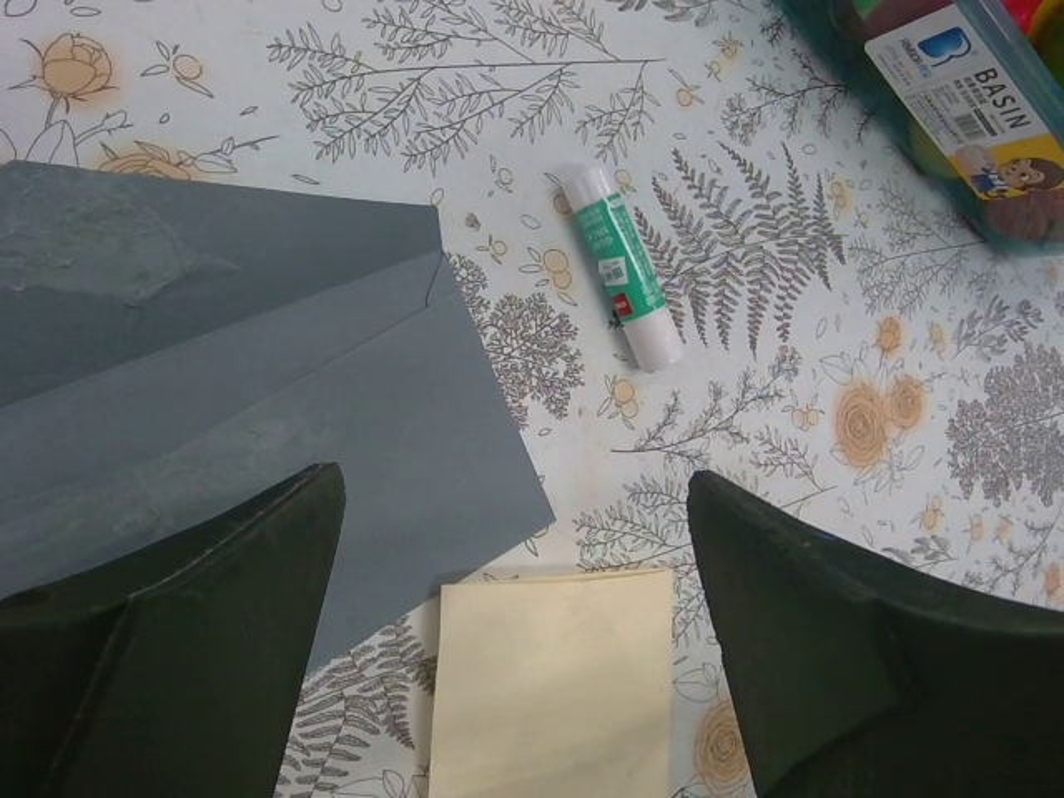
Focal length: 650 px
Q1. Estimate the glue stick at (600, 208)'s real width, not how big it looks in the image. In millimetres, please.
A1. about 19 mm

Q2. Which has the larger depth value, the envelope at (208, 339) or the glue stick at (600, 208)?
A2. the glue stick

Q3. What's the spatial distance between the envelope at (208, 339) and the glue stick at (600, 208)? In millimetres, please.
A3. about 146 mm

